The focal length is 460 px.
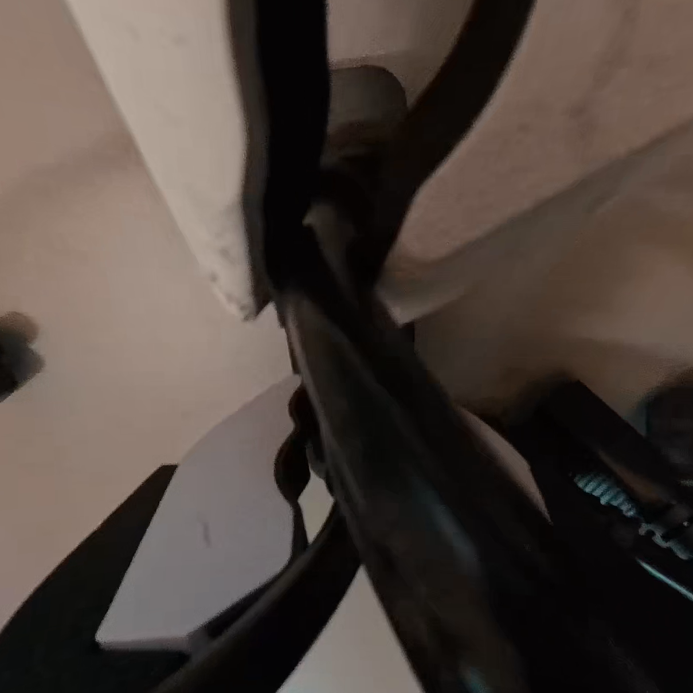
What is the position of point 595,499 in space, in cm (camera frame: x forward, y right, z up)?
(14.4, 8.2, -5.1)

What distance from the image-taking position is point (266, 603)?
62mm

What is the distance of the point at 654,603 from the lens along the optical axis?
0.201 feet

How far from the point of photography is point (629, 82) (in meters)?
0.032

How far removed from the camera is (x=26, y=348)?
0.165m

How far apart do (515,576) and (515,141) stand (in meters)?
0.046

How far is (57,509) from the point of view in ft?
0.623

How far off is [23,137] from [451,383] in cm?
15.3

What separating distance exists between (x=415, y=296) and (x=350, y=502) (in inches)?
0.92

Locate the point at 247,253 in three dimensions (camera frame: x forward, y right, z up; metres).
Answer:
(0.046, -0.009, 0.008)

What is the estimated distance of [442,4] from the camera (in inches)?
5.35

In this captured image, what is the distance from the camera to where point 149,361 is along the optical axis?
168 mm

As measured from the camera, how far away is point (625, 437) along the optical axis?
14.6cm

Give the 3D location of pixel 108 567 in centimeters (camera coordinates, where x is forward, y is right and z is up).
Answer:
(6.7, -3.7, -3.5)

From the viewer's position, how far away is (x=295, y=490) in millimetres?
100
